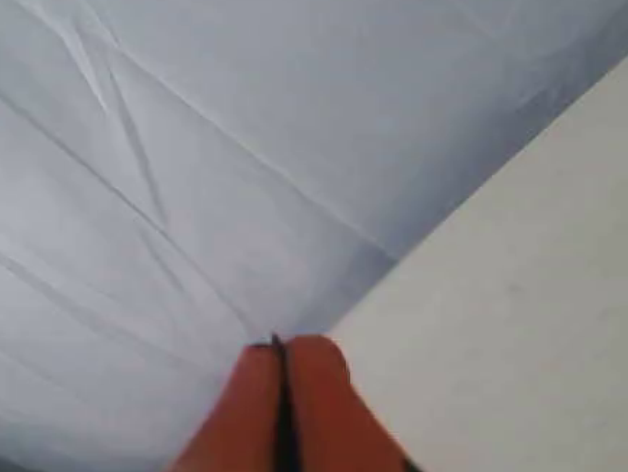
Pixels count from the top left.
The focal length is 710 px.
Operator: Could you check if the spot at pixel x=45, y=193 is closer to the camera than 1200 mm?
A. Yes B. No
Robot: A. Yes
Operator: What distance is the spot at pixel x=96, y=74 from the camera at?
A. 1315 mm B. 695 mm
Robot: B. 695 mm
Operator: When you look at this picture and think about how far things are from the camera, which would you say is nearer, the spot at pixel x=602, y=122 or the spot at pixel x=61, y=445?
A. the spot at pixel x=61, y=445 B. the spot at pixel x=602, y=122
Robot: B. the spot at pixel x=602, y=122
